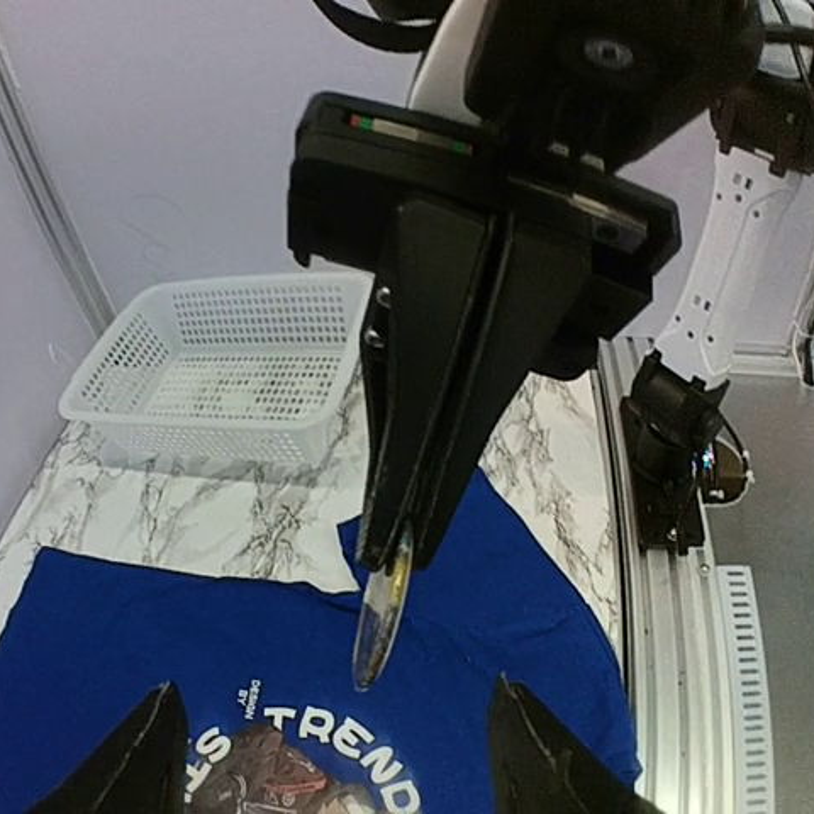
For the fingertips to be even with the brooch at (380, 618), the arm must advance 2.3 cm.
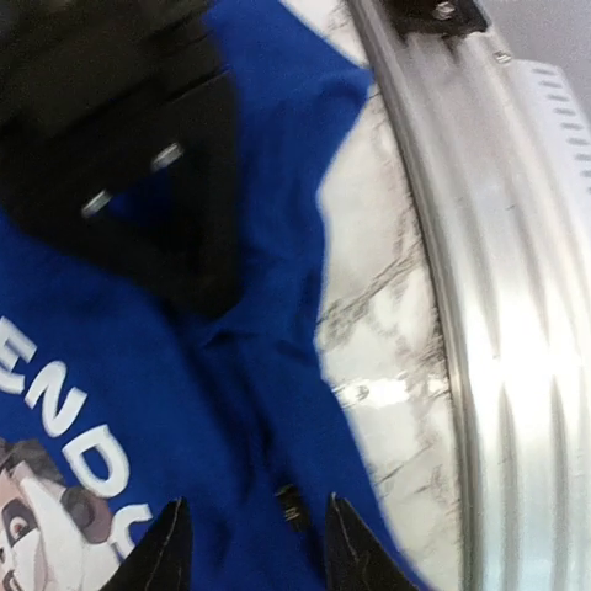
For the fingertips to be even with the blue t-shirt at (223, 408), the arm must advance 6.2 cm.
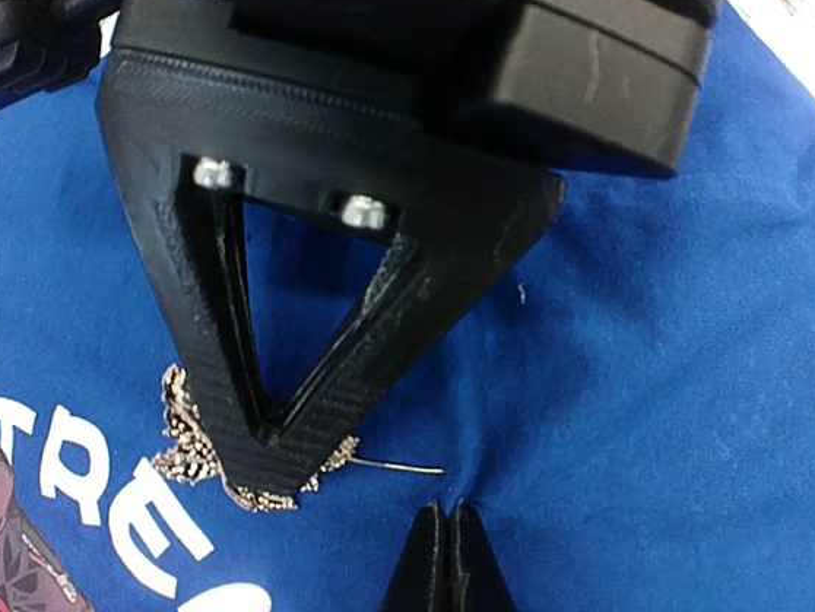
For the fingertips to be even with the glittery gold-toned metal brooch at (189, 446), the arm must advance 1.3 cm.
